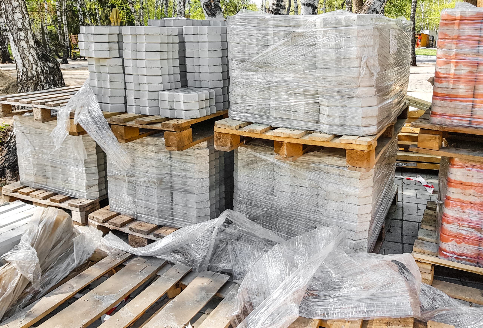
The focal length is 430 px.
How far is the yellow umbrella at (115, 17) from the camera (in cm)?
512.9
